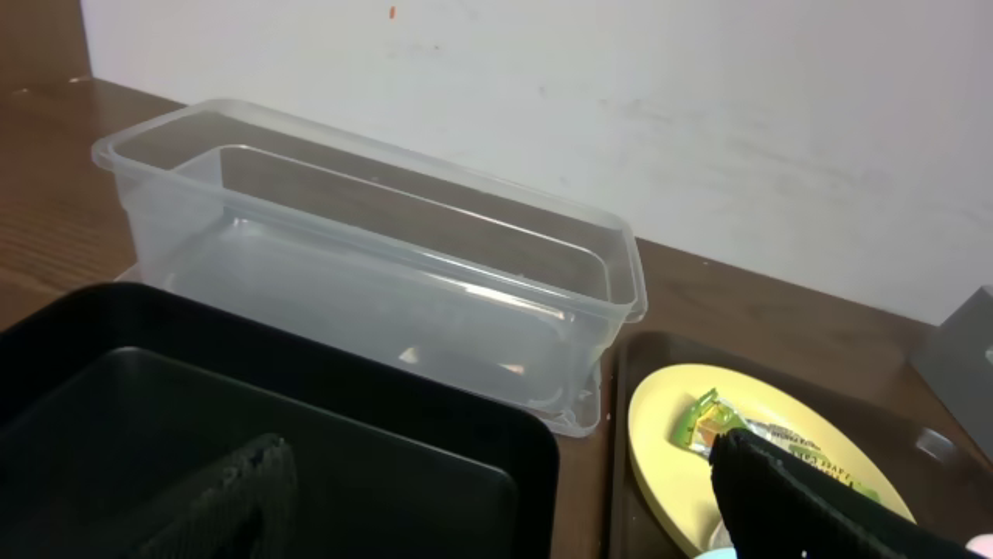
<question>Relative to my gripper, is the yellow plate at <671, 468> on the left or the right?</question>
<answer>right</answer>
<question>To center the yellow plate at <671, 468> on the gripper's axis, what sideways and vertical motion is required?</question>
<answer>right: 10.8 centimetres, down: 17.3 centimetres</answer>
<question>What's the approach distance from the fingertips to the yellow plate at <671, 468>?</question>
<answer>16.2 centimetres</answer>
